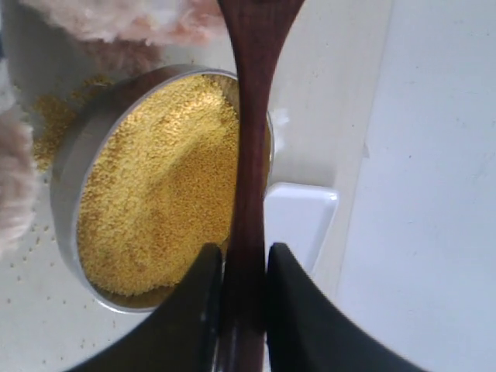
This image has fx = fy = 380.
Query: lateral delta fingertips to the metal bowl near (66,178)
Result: 7.6 cm to the left
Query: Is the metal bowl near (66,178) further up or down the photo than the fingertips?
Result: up
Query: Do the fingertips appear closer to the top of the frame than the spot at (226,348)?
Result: yes
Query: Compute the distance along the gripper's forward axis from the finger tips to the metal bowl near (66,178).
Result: ~5.2 cm
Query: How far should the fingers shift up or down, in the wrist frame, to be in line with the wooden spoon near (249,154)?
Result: 4.0 cm up
